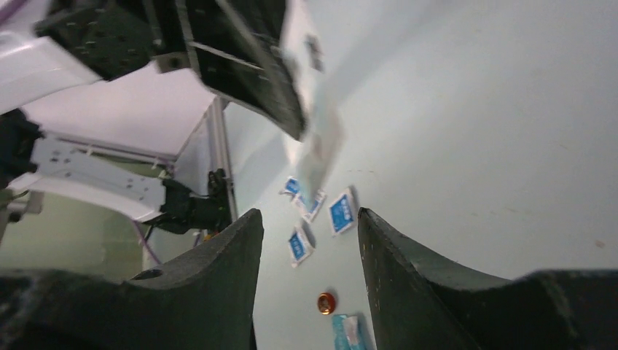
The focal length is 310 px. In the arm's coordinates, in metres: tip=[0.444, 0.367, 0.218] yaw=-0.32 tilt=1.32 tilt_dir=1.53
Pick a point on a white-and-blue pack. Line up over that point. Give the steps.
White-and-blue pack: pixel (342, 211)
Spot straight below the gripper: (471, 242)
Error right in the picture ≈ -0.150 m
Error up in the picture ≈ 0.050 m
Picture right, in the arm's axes = (cos(yaw), sin(yaw)) = (cos(-0.32), sin(-0.32)) = (0.949, -0.315)
Picture up, in the arm's axes = (-sin(yaw), cos(yaw)) = (0.315, 0.949)
Move = error right * picture right + error up * picture up = -0.150 * (0.949, -0.315) + 0.050 * (0.315, 0.949) = (-0.127, 0.095) m
Target = tip + move = (0.444, 0.367) + (-0.127, 0.095) = (0.317, 0.462) m
Length of the move = sqrt((-0.127)^2 + 0.095^2) = 0.159 m
Already lined up (within 0.02 m)? 0.159 >= 0.02, so no
